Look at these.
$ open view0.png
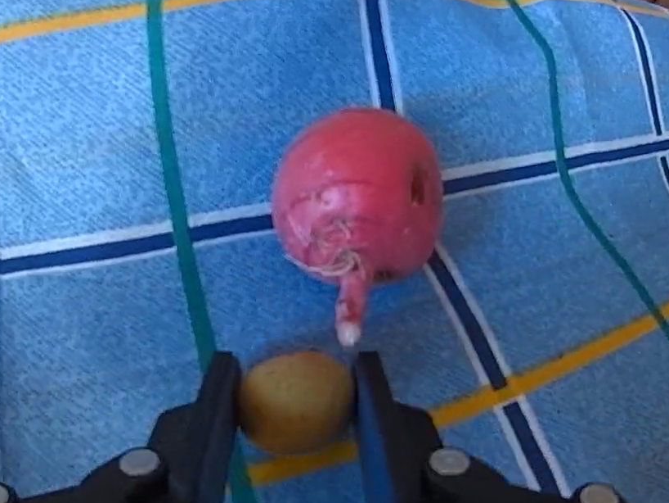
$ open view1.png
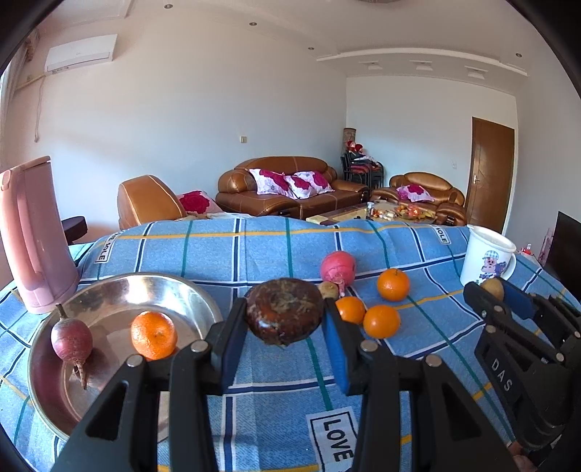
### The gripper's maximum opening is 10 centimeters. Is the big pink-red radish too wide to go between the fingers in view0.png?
No

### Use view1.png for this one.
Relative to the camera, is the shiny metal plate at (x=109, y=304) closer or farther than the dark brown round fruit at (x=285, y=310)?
Farther

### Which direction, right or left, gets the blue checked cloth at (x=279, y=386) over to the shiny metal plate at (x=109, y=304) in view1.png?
Left

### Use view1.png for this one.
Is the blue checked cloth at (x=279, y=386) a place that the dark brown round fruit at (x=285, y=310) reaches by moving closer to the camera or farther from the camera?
Farther

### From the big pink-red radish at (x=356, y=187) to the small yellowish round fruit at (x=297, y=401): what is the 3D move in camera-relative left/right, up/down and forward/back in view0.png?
1.5 centimeters left / 4.8 centimeters down / 2.3 centimeters back

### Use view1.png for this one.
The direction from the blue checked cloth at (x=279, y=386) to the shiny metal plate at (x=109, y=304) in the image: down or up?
Up

